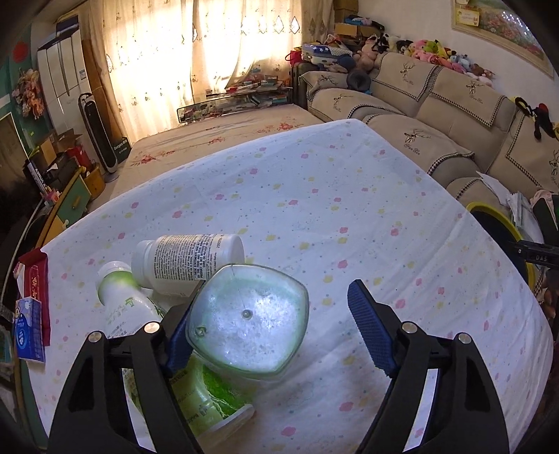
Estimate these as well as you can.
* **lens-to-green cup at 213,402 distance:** 2.7in
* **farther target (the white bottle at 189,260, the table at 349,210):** The table
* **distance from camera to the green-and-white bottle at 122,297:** 4.3in
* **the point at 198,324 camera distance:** 3.1in
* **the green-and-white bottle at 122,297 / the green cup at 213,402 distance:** 3.5in
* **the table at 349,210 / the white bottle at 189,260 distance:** 6.5in
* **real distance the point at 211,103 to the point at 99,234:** 92.0in
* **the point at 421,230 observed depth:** 7.7in
